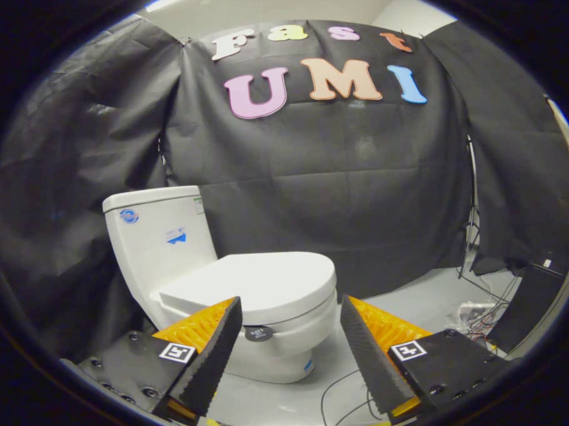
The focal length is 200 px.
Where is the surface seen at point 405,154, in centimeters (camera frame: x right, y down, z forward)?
(52.0, -29.9, 75.1)

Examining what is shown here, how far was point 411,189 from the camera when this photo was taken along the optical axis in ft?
2.55

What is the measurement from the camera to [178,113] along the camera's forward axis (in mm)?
817

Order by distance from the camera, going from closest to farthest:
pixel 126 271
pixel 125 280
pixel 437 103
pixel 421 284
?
pixel 126 271 < pixel 125 280 < pixel 437 103 < pixel 421 284

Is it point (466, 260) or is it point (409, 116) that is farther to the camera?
point (466, 260)

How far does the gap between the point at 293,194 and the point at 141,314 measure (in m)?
0.82

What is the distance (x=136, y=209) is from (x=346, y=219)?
0.76 meters

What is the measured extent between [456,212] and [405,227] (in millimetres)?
360

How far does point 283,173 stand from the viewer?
82.6 cm

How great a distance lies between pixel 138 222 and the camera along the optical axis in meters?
0.44

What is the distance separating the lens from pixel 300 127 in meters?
0.79

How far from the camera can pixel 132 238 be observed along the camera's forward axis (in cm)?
41.9

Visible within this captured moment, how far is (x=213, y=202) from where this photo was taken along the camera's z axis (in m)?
0.88

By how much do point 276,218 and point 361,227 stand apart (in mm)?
368

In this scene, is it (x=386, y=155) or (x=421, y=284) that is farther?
(x=421, y=284)

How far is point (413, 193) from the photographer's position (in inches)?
30.68

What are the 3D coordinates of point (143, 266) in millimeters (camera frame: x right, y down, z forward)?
(-374, 154, 432)

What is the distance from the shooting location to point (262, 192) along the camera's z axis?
849 mm

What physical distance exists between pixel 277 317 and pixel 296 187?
638 millimetres

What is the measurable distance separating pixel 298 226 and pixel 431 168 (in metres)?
0.69

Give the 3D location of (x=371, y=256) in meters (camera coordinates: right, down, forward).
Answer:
(0.393, 0.226, 0.852)

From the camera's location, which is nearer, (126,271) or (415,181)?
(126,271)

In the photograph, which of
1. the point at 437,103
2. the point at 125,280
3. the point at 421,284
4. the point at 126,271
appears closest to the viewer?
the point at 126,271
